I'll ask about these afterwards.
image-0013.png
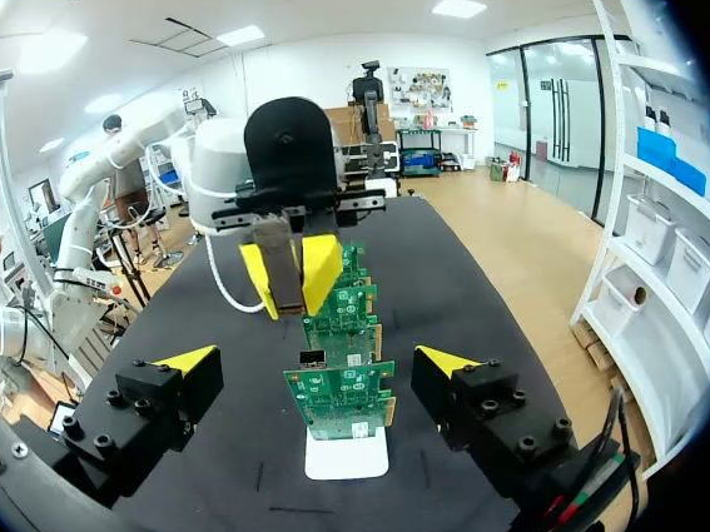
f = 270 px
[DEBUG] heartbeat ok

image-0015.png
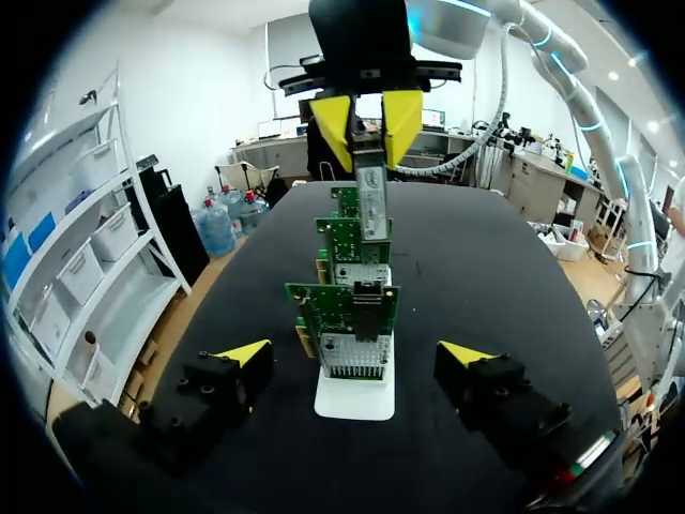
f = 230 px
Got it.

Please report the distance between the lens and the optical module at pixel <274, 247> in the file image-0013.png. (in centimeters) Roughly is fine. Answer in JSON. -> {"result_cm": 10}
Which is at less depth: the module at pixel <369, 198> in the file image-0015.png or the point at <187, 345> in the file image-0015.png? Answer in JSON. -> {"result": "module at pixel <369, 198> in the file image-0015.png"}
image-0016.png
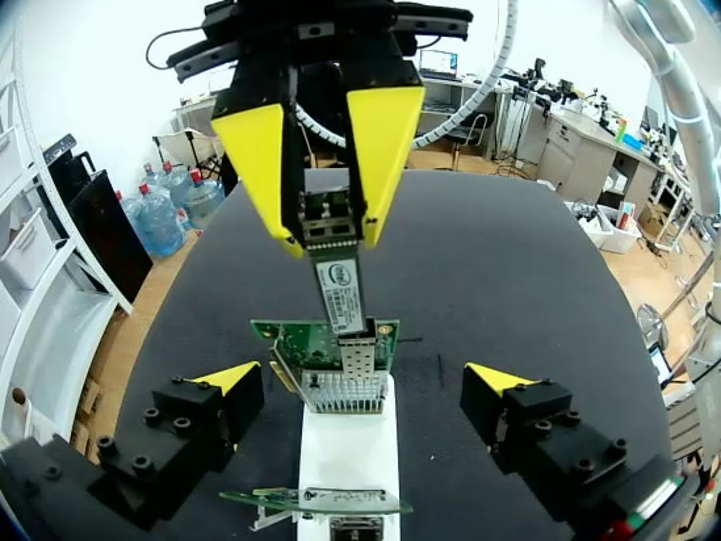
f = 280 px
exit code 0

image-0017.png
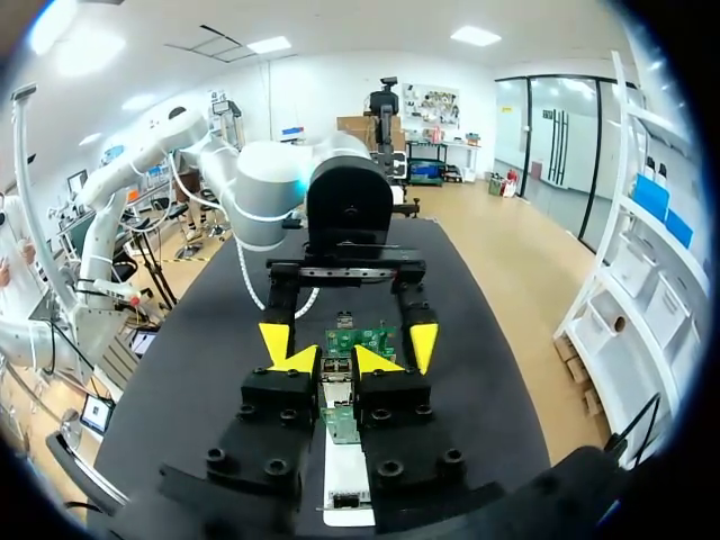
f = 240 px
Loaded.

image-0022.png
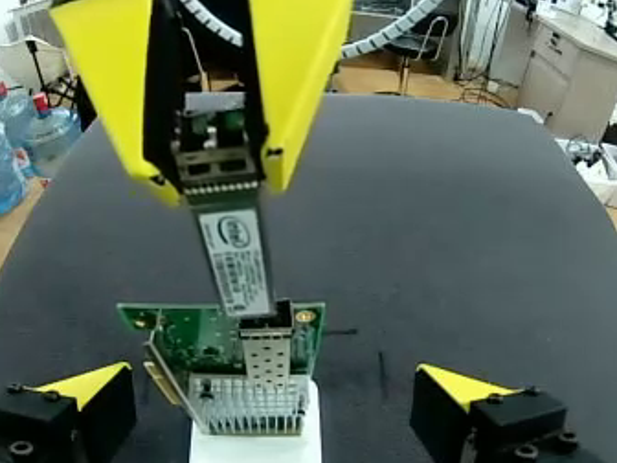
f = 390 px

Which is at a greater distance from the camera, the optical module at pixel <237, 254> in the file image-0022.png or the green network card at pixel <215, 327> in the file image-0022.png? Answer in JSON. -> {"result": "green network card"}
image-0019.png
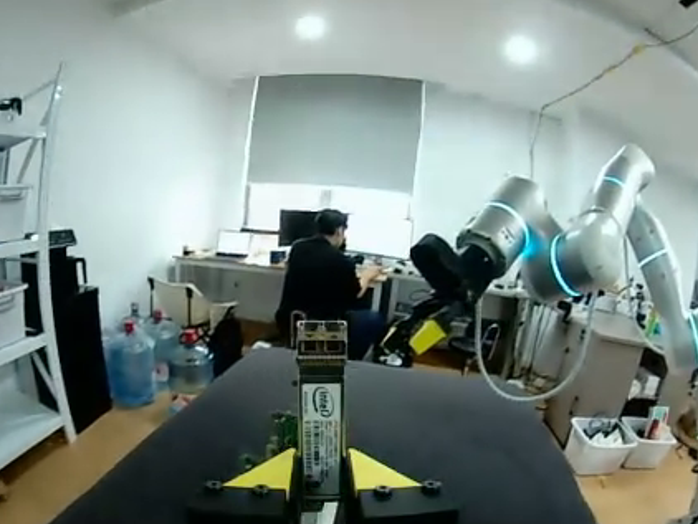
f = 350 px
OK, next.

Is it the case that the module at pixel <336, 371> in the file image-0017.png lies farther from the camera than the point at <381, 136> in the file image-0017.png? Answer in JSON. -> {"result": false}
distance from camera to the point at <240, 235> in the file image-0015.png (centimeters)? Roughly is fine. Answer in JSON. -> {"result_cm": 178}
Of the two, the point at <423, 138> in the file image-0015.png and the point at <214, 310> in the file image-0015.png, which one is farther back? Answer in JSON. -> {"result": "point at <423, 138> in the file image-0015.png"}
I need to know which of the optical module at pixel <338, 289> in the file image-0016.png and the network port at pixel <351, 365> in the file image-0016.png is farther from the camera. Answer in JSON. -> {"result": "network port"}
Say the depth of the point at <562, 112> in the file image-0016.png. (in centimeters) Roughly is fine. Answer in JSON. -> {"result_cm": 137}
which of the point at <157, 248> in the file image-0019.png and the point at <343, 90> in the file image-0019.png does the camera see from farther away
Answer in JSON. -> {"result": "point at <343, 90> in the file image-0019.png"}
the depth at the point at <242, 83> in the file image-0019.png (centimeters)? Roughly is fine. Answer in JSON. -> {"result_cm": 319}
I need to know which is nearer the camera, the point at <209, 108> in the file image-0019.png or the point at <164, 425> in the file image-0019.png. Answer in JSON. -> {"result": "point at <164, 425> in the file image-0019.png"}
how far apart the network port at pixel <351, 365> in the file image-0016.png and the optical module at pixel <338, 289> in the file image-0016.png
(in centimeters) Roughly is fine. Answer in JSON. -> {"result_cm": 6}
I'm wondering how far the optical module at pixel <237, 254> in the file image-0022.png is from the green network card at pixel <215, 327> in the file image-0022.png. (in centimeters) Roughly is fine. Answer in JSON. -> {"result_cm": 4}
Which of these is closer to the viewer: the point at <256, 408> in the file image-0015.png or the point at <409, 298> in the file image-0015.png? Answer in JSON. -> {"result": "point at <256, 408> in the file image-0015.png"}
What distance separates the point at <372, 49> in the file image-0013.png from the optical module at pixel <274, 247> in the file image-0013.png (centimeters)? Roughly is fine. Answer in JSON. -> {"result_cm": 443}
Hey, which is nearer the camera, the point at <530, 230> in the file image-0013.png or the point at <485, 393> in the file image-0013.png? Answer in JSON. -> {"result": "point at <485, 393> in the file image-0013.png"}
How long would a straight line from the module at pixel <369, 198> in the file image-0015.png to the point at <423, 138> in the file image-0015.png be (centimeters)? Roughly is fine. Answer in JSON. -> {"result_cm": 287}
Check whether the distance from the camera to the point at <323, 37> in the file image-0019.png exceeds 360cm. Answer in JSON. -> {"result": false}
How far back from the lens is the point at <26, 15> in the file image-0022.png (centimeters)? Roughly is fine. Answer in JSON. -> {"result_cm": 175}
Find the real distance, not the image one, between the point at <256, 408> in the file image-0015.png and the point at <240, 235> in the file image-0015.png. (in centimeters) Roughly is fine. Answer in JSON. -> {"result_cm": 186}
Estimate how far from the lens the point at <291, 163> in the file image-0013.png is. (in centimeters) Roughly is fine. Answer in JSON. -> {"result_cm": 19}
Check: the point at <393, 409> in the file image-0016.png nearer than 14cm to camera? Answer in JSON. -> {"result": false}
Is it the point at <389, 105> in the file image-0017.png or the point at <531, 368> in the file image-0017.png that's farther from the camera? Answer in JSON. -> {"result": "point at <389, 105> in the file image-0017.png"}
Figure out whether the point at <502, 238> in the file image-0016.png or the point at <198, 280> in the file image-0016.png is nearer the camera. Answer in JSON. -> {"result": "point at <198, 280> in the file image-0016.png"}
